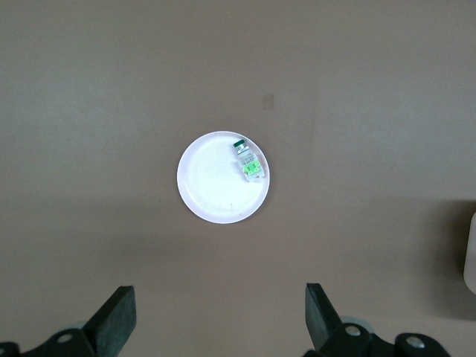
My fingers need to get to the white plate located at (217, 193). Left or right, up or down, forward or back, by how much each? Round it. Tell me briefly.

About 0.04 metres left, 0.00 metres up and 0.43 metres forward.

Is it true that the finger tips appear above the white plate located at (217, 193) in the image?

No.

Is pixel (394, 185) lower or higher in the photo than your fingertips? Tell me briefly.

In the photo, pixel (394, 185) appears higher than the fingertips.

